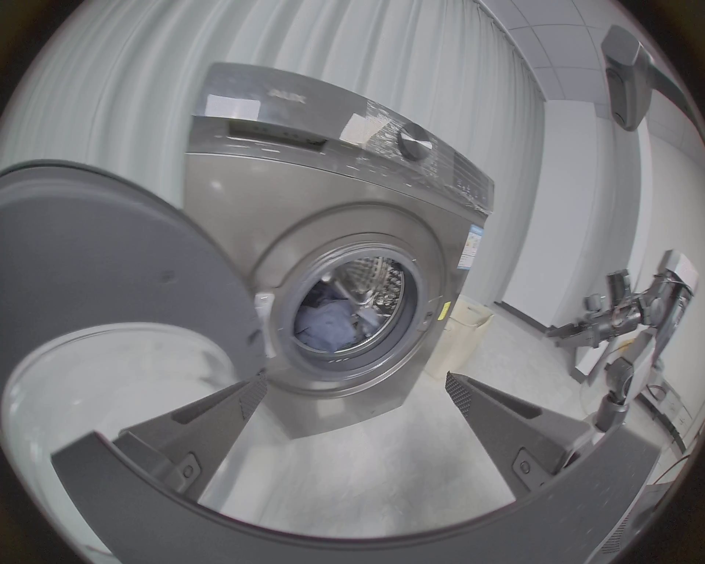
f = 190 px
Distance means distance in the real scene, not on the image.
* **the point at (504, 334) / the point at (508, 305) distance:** 79 cm.
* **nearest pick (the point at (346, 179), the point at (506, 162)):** The point at (346, 179).
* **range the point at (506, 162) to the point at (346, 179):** 172 cm.
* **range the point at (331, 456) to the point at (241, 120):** 79 cm.
